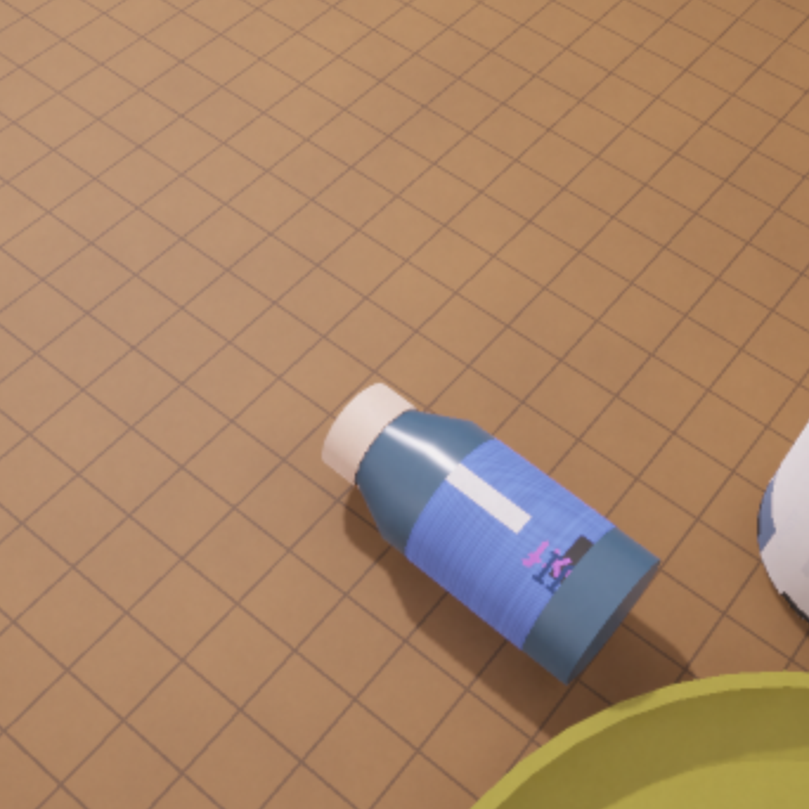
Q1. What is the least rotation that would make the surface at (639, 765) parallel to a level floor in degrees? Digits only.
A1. 28

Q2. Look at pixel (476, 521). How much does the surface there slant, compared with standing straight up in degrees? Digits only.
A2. 62

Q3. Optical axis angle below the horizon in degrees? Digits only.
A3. 56

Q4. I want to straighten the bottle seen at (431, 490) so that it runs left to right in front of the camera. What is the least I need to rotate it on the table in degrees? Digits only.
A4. 41

